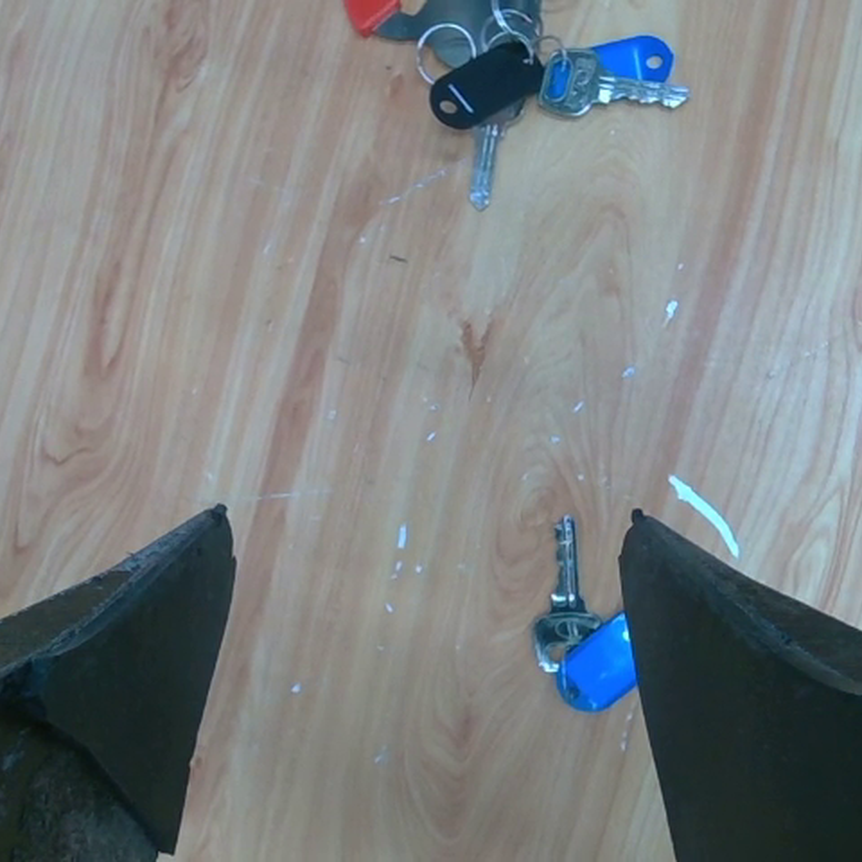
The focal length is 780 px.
Operator: If someone blew on the blue key seen at (597,672) from the side facing the middle of the photo, which way would it drift in the image, left or right? Format: JSON
Robot: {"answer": "right"}
Operator: Of right or left, which half of the picture lacks the blue key seen at (597,672)? Format: JSON
Robot: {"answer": "left"}
